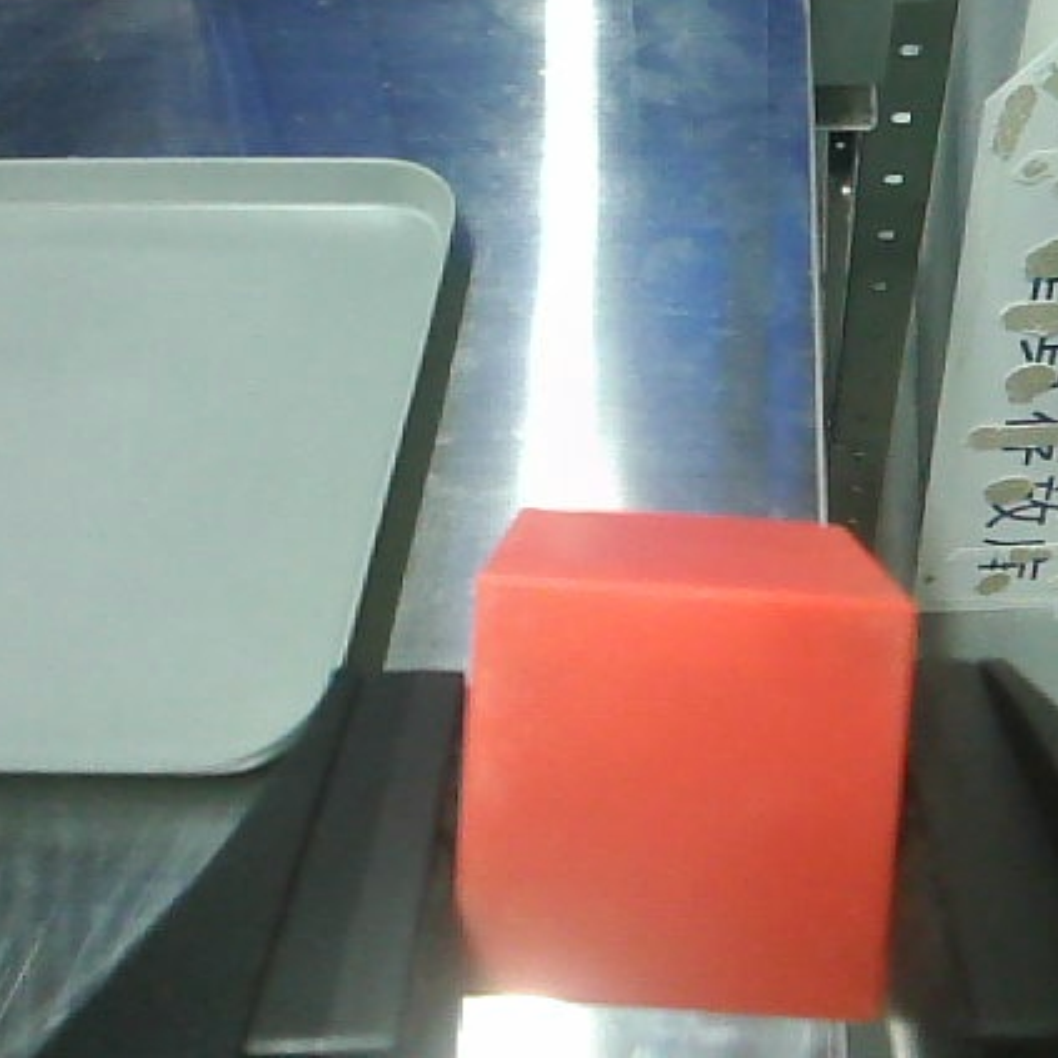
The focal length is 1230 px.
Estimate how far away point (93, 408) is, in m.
0.394
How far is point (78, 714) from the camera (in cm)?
32.6
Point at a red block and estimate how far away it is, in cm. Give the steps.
Pixel: (694, 681)
Opposite edges: (467, 744), (901, 778)
Apparent span = √((901 - 467)² + (778 - 744)²) = 435 px
Real span ≈ 3.2 cm
Distance from the camera = focal length · real span / apparent span = 1230 · 3.2 / 435 = 9.0 cm
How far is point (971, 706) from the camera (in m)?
0.102
